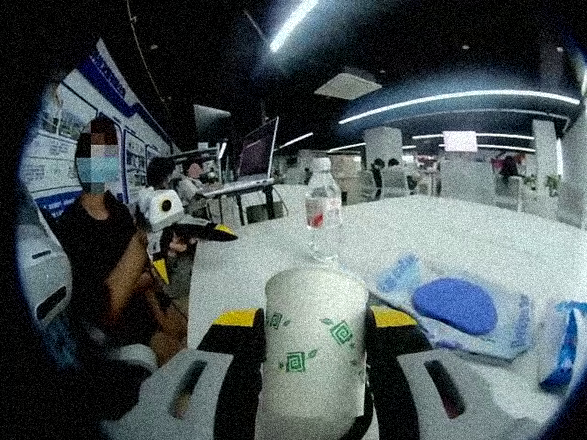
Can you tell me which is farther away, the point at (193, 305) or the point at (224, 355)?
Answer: The point at (193, 305)
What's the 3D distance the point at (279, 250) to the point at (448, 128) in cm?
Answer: 558.9 cm
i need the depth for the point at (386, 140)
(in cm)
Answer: 489.2 cm
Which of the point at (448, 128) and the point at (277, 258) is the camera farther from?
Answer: The point at (448, 128)
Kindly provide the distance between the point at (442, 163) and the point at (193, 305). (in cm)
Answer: 155.8 cm
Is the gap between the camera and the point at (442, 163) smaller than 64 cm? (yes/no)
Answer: No
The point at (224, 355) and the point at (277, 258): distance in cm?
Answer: 31.1 cm
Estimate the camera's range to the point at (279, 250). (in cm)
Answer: 41.2 cm
